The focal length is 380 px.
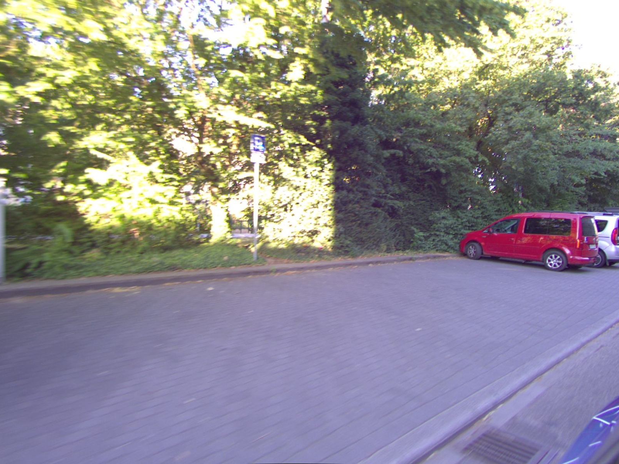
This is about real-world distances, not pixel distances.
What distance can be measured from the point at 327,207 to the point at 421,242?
5.15 m

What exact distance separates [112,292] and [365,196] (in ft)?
30.1

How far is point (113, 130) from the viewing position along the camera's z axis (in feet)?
29.3

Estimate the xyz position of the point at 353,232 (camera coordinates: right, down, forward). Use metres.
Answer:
(1.39, 0.00, 12.37)

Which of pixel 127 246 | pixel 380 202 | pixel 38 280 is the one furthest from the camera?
pixel 380 202

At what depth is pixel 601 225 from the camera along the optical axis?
12401 millimetres

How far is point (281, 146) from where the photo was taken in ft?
35.4

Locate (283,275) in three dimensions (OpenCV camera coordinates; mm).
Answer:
(-596, 964, 8737)

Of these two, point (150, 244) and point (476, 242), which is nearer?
point (150, 244)

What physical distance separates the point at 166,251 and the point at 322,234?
4721mm

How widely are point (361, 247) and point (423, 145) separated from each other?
4555mm

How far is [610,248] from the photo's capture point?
531 inches

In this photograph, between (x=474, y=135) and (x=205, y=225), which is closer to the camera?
(x=205, y=225)

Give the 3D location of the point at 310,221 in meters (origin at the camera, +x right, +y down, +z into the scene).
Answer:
(0.02, -0.30, 11.42)

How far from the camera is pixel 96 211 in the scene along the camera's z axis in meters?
8.19

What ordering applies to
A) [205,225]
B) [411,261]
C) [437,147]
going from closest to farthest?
[205,225] → [411,261] → [437,147]

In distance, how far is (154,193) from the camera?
8.38 meters

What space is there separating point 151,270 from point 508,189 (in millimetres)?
17826

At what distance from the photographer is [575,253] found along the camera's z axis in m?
11.9

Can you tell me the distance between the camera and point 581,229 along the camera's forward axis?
468 inches

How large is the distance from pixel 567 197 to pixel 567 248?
14.6 metres

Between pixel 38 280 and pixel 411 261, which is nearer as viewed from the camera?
pixel 38 280

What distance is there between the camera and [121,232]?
853 cm
